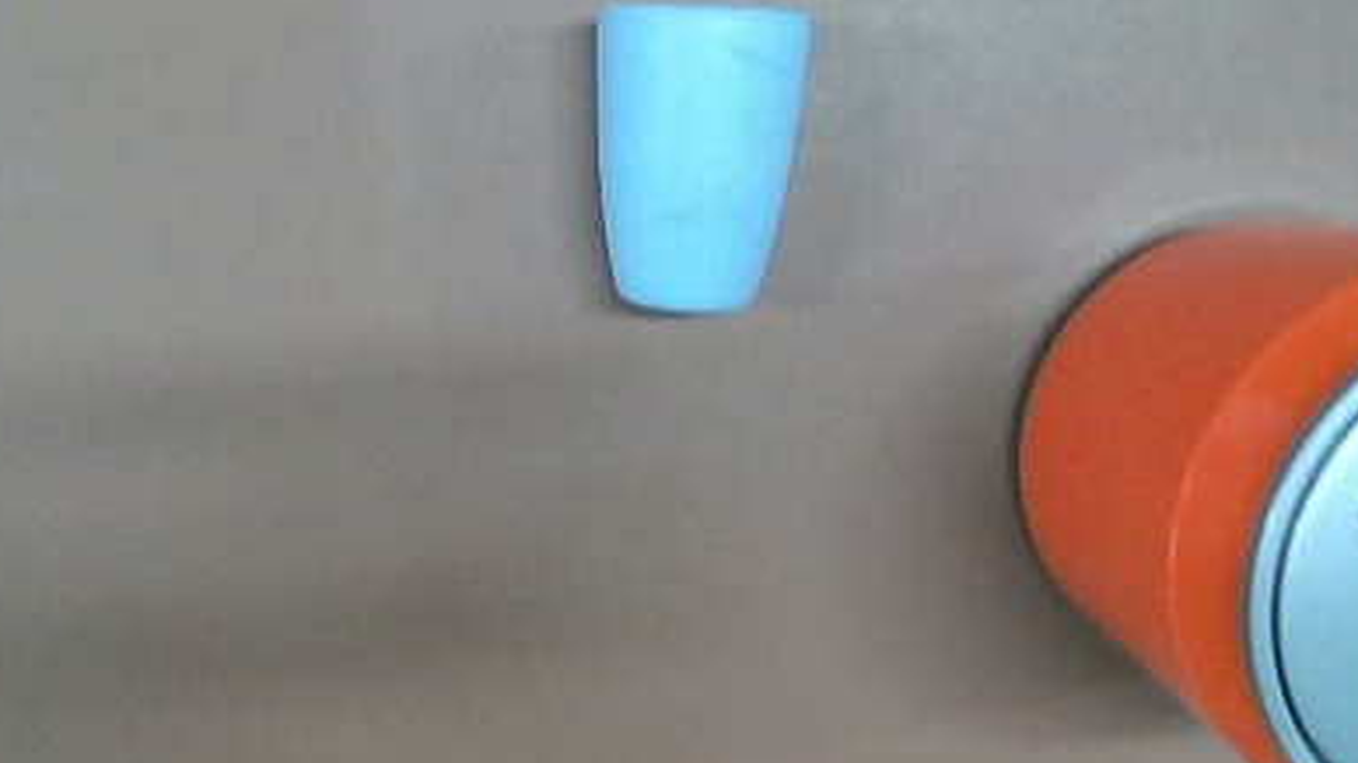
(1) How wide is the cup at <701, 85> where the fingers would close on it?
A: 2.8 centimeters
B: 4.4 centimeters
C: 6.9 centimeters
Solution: C
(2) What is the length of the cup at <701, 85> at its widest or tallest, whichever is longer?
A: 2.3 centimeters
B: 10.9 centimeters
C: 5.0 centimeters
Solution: B
